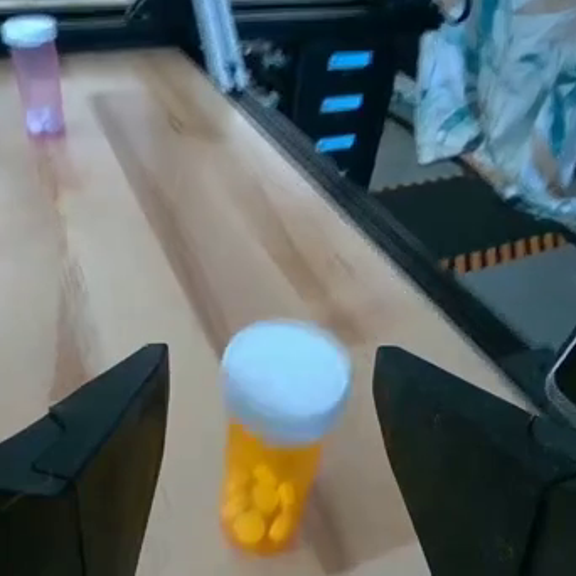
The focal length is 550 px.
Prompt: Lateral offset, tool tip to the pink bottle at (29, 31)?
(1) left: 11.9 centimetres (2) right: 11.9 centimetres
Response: (1) left: 11.9 centimetres

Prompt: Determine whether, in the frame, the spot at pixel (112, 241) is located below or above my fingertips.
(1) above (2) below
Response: (1) above

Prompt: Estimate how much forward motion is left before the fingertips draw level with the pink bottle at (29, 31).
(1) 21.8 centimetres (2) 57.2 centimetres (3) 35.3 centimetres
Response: (1) 21.8 centimetres

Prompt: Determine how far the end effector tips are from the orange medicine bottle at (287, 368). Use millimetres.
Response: 3 millimetres

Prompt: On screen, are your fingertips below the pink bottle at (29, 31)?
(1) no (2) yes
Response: (2) yes

